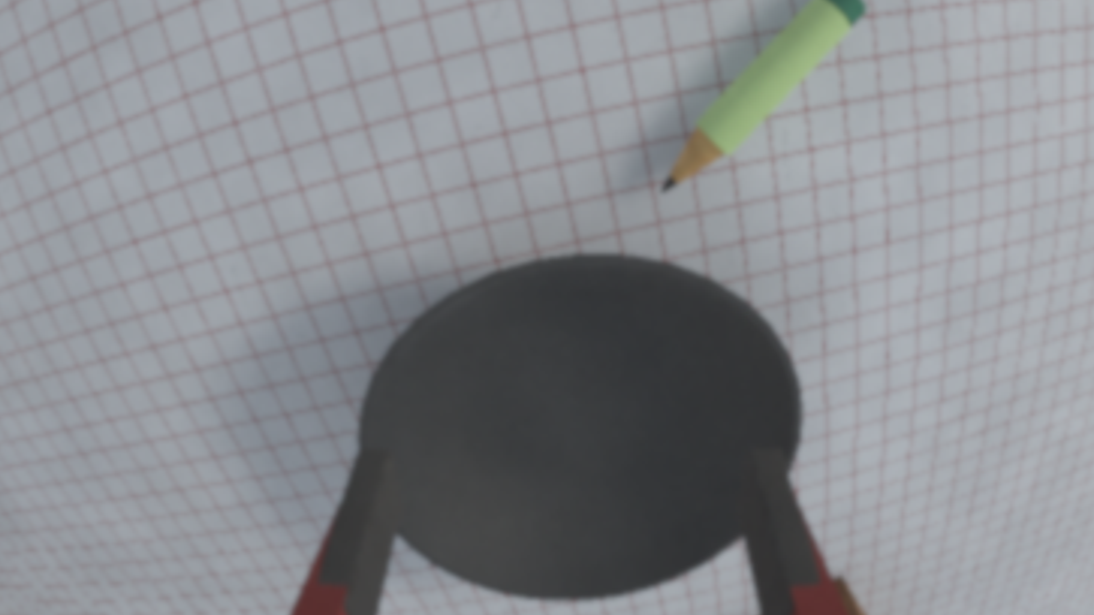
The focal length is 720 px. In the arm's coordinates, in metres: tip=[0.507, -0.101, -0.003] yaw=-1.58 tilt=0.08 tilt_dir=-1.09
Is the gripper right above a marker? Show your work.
Marker: pixel (770, 79)
Spot straight below the gripper: (546, 266)
Error right in the picture ≈ 0.069 m
Error up in the picture ≈ 0.053 m
Picture right, in the arm's axes = (cos(yaw), sin(yaw)) = (cos(-1.58), sin(-1.58)) = (-0.009, -1.000)
Picture up, in the arm's axes = (-sin(yaw), cos(yaw)) = (1.000, -0.009)
Move = error right × picture right + error up × picture up = 0.069 × (-0.009, -1.000) + 0.053 × (1.000, -0.009) = (0.052, -0.069) m
New position = tip + move = (0.507, -0.101) + (0.052, -0.069) = (0.559, -0.170) m
Length of the move = √(0.052² + (-0.069)²) = 0.086 m
Lined up (within 0.02 m)? 0.086 ≥ 0.02, so no
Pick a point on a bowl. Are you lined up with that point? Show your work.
Bowl: pixel (580, 423)
Spot straight below the gripper: (546, 266)
Error right in the picture ≈ 0.013 m
Error up in the picture ≈ -0.080 m
Picture right, in the arm's axes = (cos(yaw), sin(yaw)) = (cos(-1.58), sin(-1.58)) = (-0.009, -1.000)
Picture up, in the arm's axes = (-sin(yaw), cos(yaw)) = (1.000, -0.009)
Move = error right × picture right + error up × picture up = 0.013 × (-0.009, -1.000) + (-0.080) × (1.000, -0.009) = (-0.080, -0.012) m
New position = tip + move = (0.507, -0.101) + (-0.080, -0.012) = (0.427, -0.113) m
Length of the move = √((-0.080)² + (-0.012)²) = 0.081 m
Lined up (within 0.02 m)? 0.081 ≥ 0.02, so no
